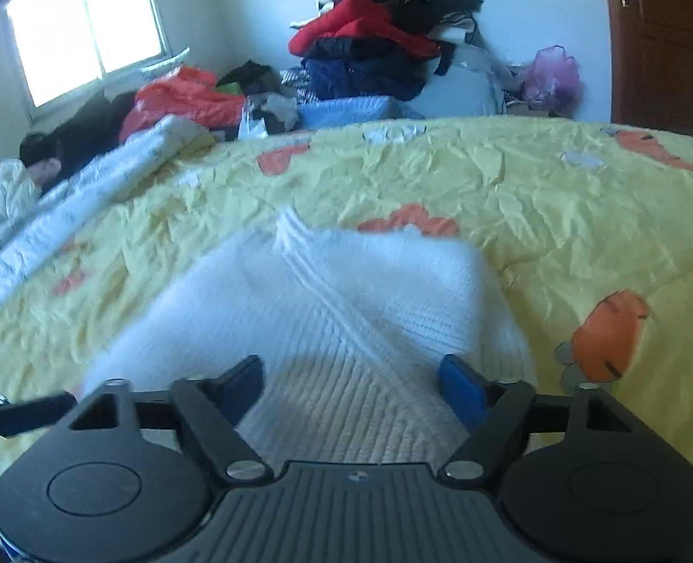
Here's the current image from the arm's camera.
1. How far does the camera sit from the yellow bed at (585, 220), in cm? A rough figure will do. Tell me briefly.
Looks like 27 cm.
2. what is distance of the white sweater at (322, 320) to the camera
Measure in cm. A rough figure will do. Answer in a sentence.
The camera is 18 cm from the white sweater at (322, 320).
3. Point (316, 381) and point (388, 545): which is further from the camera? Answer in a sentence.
That's point (316, 381).
